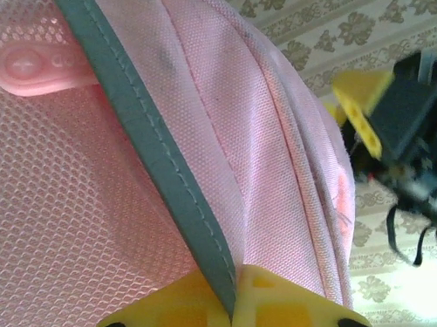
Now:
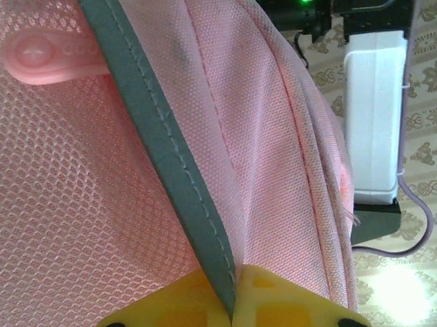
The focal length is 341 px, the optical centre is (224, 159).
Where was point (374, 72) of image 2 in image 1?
hidden
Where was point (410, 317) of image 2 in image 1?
[429, 315]
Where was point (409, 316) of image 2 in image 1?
[428, 313]
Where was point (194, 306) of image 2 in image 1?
on the gripper
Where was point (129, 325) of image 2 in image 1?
on the gripper
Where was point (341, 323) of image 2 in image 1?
on the gripper
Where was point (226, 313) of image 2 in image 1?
on the gripper
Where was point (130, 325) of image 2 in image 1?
on the gripper
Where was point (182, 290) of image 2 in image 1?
on the gripper
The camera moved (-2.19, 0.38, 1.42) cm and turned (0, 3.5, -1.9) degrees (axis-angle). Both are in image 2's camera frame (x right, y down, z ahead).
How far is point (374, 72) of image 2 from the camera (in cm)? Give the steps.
Same point in image 1: hidden, so can't triangulate
Depth by eye ≈ 33.0 cm
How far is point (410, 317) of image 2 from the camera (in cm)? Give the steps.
Same point in image 1: (429, 315)
Lens distortion: small
With the camera's turn undone = (429, 315) rotated by (0, -3.5, 1.9) degrees = (397, 316)
Shift in x = 397 − 410 = -13 px
Pixels from centre = 397 − 224 = 173 px
Depth = (focal length × move right − pixels from centre × move ahead) / shift = (341 × (-2.19) − 173 × 1.42) / (-13) = (-746.79 − 245.66) / (-13) = -992.45 / (-13) = 76.3 cm
